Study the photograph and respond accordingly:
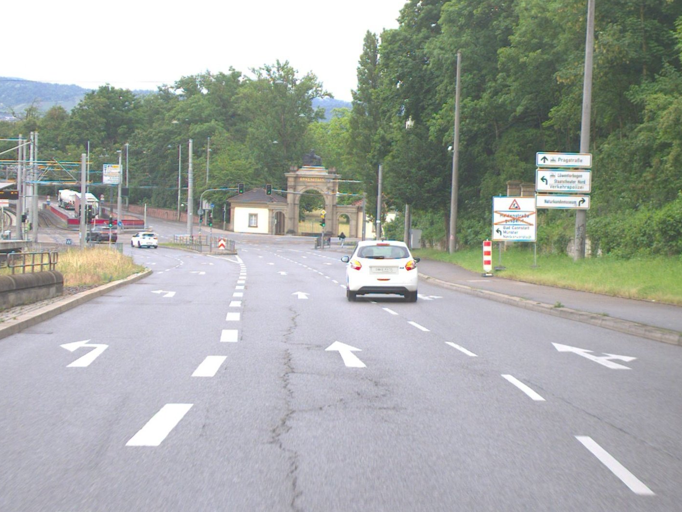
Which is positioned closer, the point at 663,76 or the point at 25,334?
the point at 25,334

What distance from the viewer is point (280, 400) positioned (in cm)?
1518

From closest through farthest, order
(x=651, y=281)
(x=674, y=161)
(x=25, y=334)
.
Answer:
(x=25, y=334) → (x=651, y=281) → (x=674, y=161)

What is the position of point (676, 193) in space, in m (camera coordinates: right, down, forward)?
(12.18, -2.27, 60.09)

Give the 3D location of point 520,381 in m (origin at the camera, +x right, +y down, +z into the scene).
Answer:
(1.86, 1.29, 17.18)

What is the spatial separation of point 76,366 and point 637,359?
6713 millimetres

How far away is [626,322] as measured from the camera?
28.3 m

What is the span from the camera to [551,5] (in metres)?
77.9

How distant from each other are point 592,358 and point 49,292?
51.6ft

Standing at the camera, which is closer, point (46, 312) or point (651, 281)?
point (46, 312)

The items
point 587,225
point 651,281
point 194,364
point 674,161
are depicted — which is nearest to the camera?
point 194,364

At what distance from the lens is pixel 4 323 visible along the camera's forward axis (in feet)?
80.3

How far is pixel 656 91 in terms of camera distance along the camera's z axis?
64.0 meters

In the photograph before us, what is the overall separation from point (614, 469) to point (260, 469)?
2.32 metres

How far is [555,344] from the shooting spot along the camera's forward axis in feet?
75.5

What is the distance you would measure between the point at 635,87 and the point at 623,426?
2449 inches

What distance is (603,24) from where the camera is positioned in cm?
7124

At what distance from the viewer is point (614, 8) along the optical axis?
222ft

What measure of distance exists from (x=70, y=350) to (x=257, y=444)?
9331 mm

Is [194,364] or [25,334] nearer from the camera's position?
[194,364]

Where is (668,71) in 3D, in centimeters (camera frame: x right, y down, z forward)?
(1386, -776, 7020)

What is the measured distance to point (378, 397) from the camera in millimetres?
15326

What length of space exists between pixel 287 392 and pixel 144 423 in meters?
2.65
